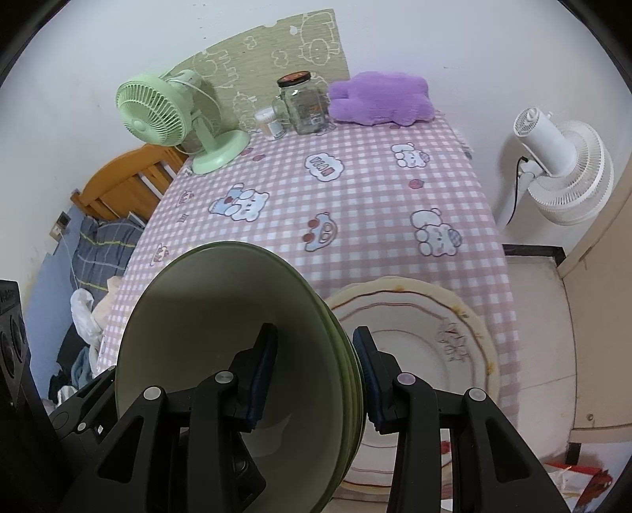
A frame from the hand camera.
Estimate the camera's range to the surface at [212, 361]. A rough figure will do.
It's roughly 0.12 metres from the lens.
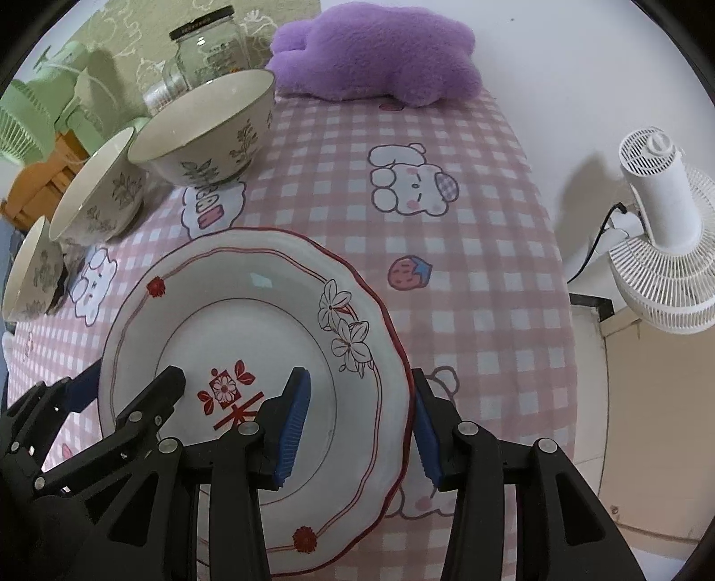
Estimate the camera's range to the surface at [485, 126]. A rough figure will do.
It's roughly 0.20 metres from the lens.
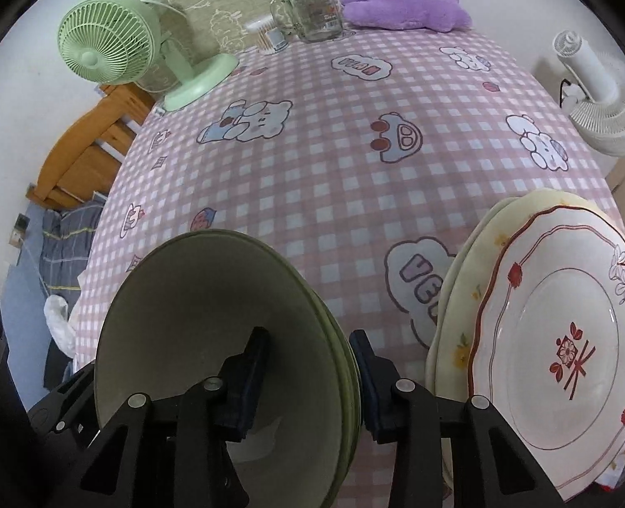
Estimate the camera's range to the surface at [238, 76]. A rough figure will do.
It's roughly 0.34 metres from the lens.
